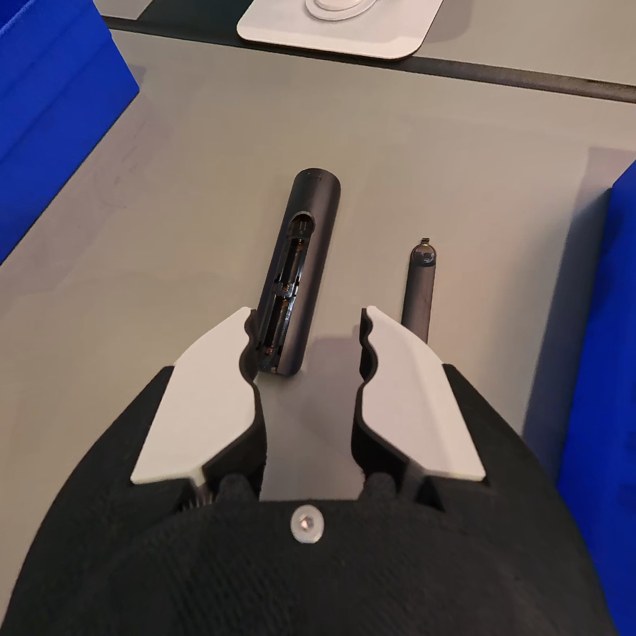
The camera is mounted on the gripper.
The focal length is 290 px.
Q1. If I'm looking through this camera, how far away is the grey table at pixel x=155, y=243?
A1. Along the camera's viewing axis, the grey table at pixel x=155, y=243 is 270 mm out.

Q2. What's the depth to pixel x=96, y=198?
A2. From the viewpoint of this photo, pixel x=96, y=198 is 299 mm away.

Q3. So how far away from us is the blue bin at pixel x=37, y=113 in this picture?
A3. The z-distance from the camera to the blue bin at pixel x=37, y=113 is 265 mm.

Q4. I want to know how far pixel x=23, y=314 is from the camera.
A4. Judging by eye, pixel x=23, y=314 is 262 mm from the camera.

Q5. How far off is the slim black remote at pixel x=299, y=272 from whoever took this picture?
A5. The distance between the lens and the slim black remote at pixel x=299, y=272 is 219 mm.

Q6. Distance between the slim black remote at pixel x=299, y=272 and the grey table at pixel x=155, y=243 please
A6. Between the slim black remote at pixel x=299, y=272 and the grey table at pixel x=155, y=243, the distance is 154 mm.

Q7. Depth-wise, which is further back, pixel x=421, y=226 or pixel x=186, y=74?
A7. Of the pair pixel x=421, y=226 and pixel x=186, y=74, the one farther out is pixel x=186, y=74.

Q8. does pixel x=532, y=184 exceed 100 mm in distance from the camera
Return a boolean.
A8. true

